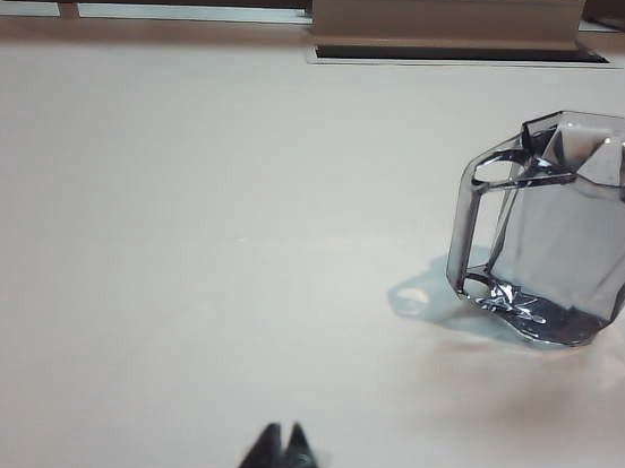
Question: Relative to the camera, is the surface at x=617, y=252 nearer than the surface at x=211, y=313? Write 1 for yes and 0 for no.
Answer: 1

Question: What distance is the surface at x=408, y=325 from the camera at?
Answer: 28.0 centimetres

Question: Checking: how far is the surface at x=171, y=310 from my camera right now?
Answer: 28.6 centimetres

Question: Tell me how far into the scene the surface at x=377, y=441 sits, measured from the camera.
Answer: 22.5 centimetres

Question: Depth reading at the surface at x=486, y=190?
Answer: 22.4 centimetres

Question: Work out how far the surface at x=532, y=277 is from the camera's viewpoint.
Answer: 24.7 centimetres

